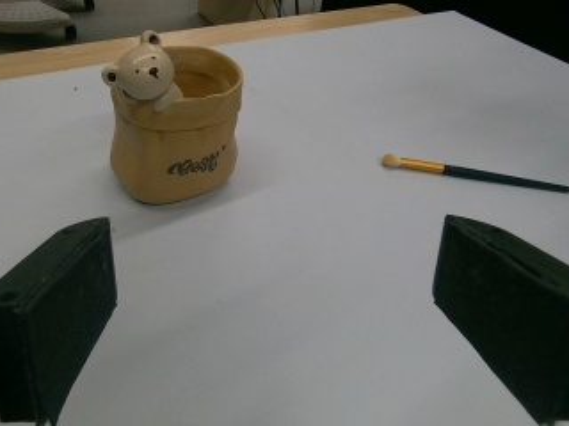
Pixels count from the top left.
The cup at pixel column 178, row 134 is approximately 7 cm in width.
From the cup at pixel column 178, row 134 to the brush at pixel column 480, row 174 it is 25 cm.
The brush at pixel column 480, row 174 sits 31 cm from the camera.
